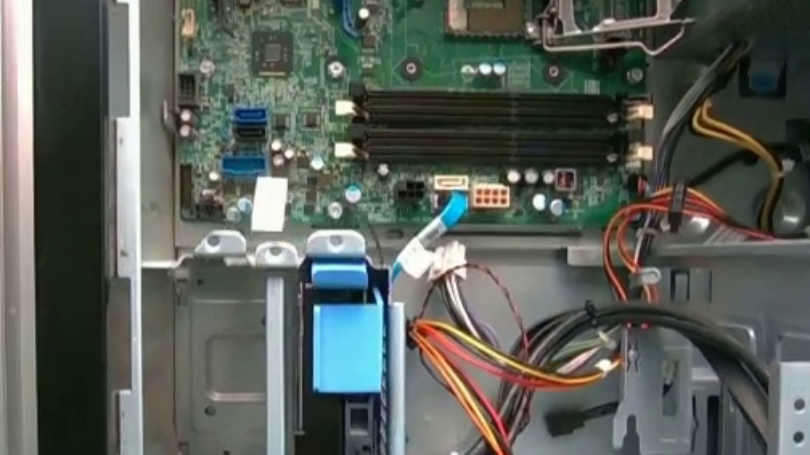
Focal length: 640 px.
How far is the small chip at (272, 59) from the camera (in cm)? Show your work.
True size ≈ 2.3 cm
Edges: (272, 31), (272, 76)
Apparent size = 76 - 31 = 45 px
Distance from the camera = focal length · true size / apparent size = 640 · 2.3 / 45 = 32.7 cm
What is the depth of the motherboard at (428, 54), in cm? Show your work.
True size ≈ 24.1 cm
Edges: (178, 51), (644, 57)
Apparent size = √((644 - 178)² + (57 - 51)²) = 466 px
Distance from the camera = focal length · true size / apparent size = 640 · 24.1 / 466 = 33.1 cm
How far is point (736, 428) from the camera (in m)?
0.33
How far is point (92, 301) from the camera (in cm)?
17.0
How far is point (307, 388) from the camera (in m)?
0.19
